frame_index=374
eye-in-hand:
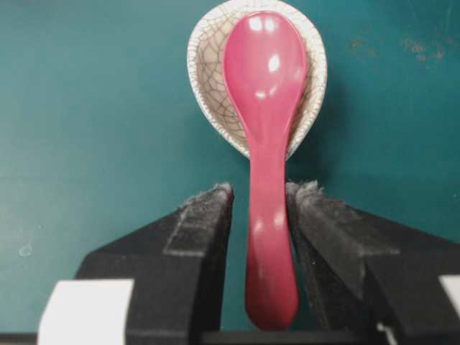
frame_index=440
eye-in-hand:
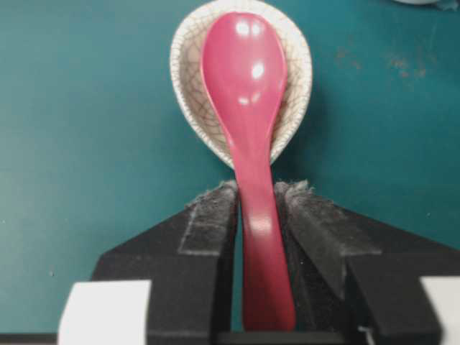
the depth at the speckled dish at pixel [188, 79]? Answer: Approximately 20.7 cm
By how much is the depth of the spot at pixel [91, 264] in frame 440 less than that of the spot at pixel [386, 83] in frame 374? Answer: 5.3 cm
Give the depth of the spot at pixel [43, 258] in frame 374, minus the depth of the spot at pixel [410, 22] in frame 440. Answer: -7.3 cm
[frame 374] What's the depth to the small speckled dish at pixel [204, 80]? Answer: Approximately 21.2 cm
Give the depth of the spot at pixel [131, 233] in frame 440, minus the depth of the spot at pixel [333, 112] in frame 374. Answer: -3.7 cm
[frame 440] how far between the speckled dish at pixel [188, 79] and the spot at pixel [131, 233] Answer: Approximately 7.1 cm
